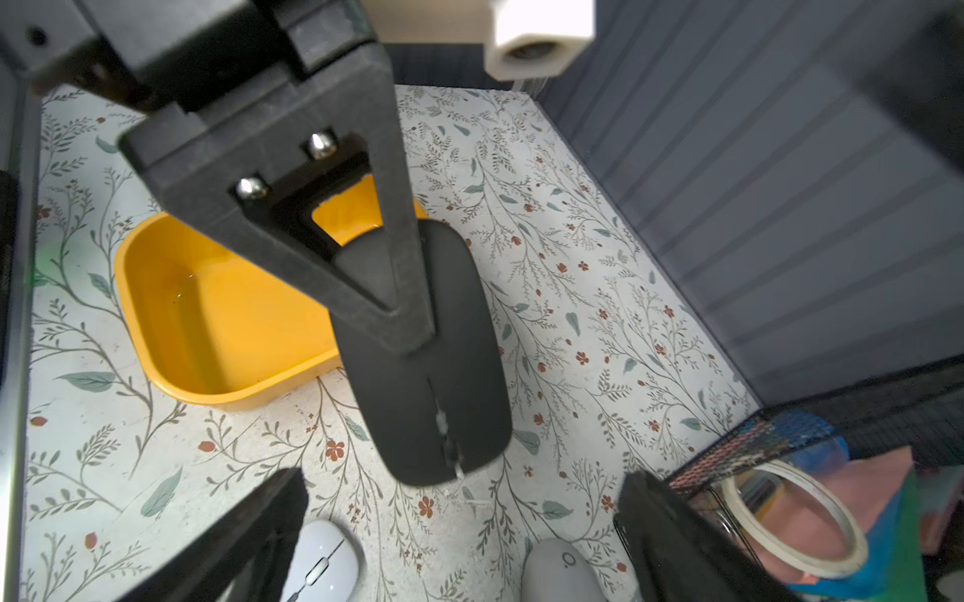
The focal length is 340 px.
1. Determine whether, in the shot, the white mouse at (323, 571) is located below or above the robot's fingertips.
below
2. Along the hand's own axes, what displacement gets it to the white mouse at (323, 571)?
9.8 cm to the left, 16.7 cm down, 6.2 cm forward
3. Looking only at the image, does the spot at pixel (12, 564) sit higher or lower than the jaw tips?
lower
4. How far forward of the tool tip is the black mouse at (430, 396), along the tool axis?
~3.6 cm
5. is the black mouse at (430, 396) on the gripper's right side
no
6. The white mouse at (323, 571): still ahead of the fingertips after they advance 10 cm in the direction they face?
no
